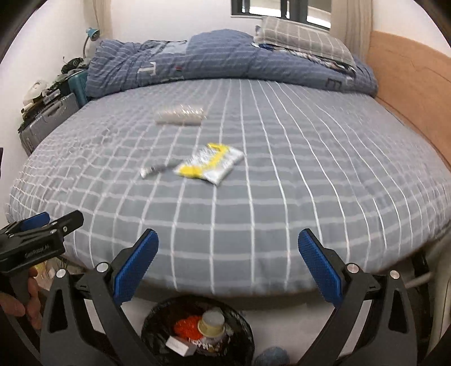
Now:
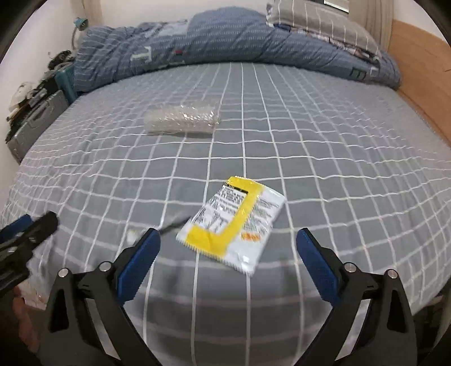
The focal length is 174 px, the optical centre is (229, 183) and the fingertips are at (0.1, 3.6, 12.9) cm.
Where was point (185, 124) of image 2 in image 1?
[183, 117]
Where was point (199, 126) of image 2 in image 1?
[192, 118]
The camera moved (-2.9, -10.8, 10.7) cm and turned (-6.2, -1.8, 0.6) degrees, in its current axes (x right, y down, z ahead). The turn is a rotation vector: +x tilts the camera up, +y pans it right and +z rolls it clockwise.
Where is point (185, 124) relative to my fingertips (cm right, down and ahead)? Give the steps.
In image 1: (183, 117)
Lens distortion: too large to triangulate
Estimated depth ≈ 28.0 cm
Right of the camera ≈ -7.7 cm
Down from the camera ≈ -10.1 cm
From the fingertips = (right, down, depth) − fingertips = (-7.7, -10.1, 28.0) − (0.1, 3.6, 12.9) = (-7.8, -13.7, 15.1) cm
Between the fingers? no
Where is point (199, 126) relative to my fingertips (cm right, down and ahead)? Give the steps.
In image 1: (192, 118)
Lens distortion: too large to triangulate
Estimated depth ≈ 28.0 cm
Right of the camera ≈ -5.2 cm
Down from the camera ≈ -9.6 cm
From the fingertips = (right, down, depth) − fingertips = (-5.2, -9.6, 28.0) − (0.1, 3.6, 12.9) = (-5.3, -13.2, 15.1) cm
Between the fingers? no
